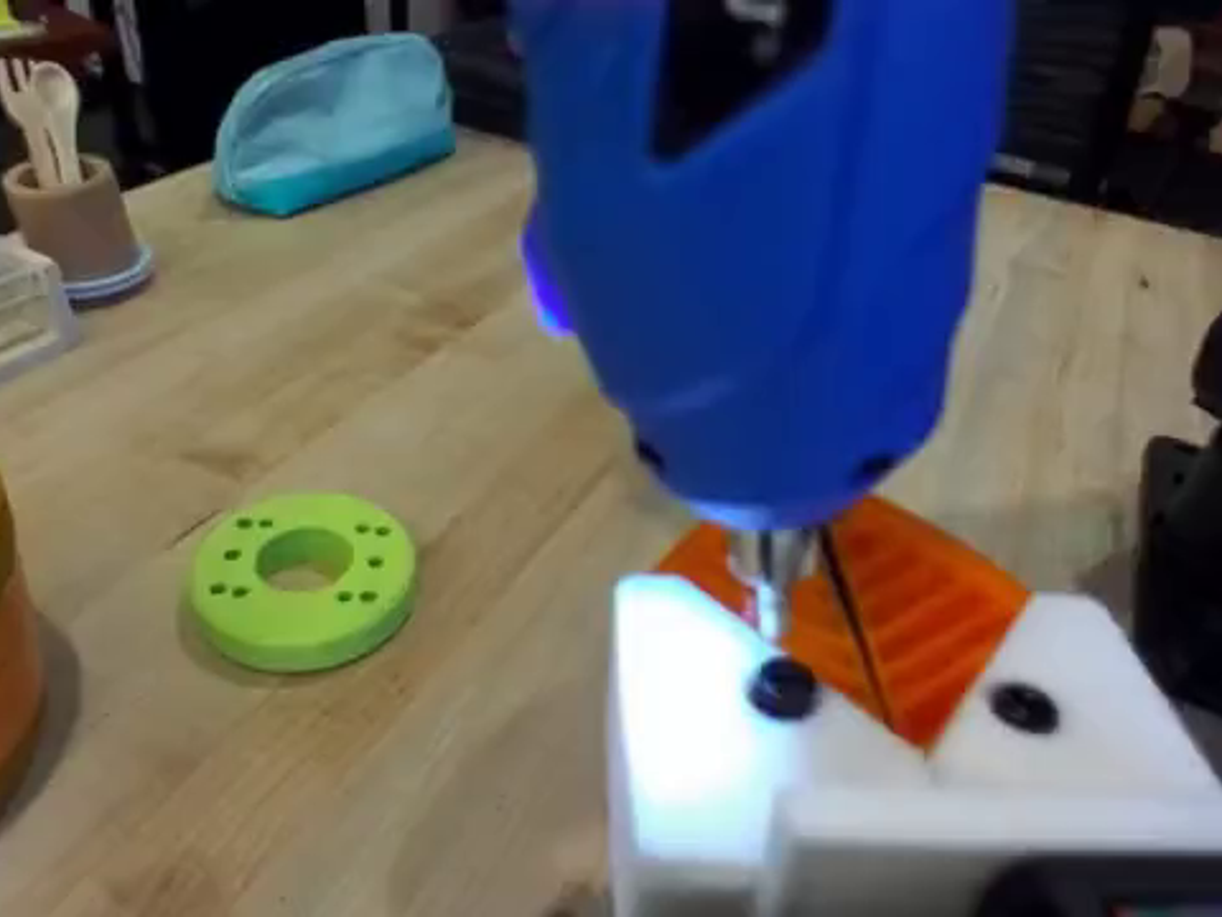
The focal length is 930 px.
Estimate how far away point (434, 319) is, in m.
0.573
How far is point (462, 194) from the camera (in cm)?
73.3
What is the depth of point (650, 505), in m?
0.449
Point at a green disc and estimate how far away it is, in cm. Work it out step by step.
Pixel: (281, 627)
Edge pixels: (192, 583), (413, 583)
Apparent size = 413 - 192 = 221 px
True size ≈ 8.4 cm
Depth = focal length × true size / apparent size = 930 × 8.4 / 221 = 35.3 cm
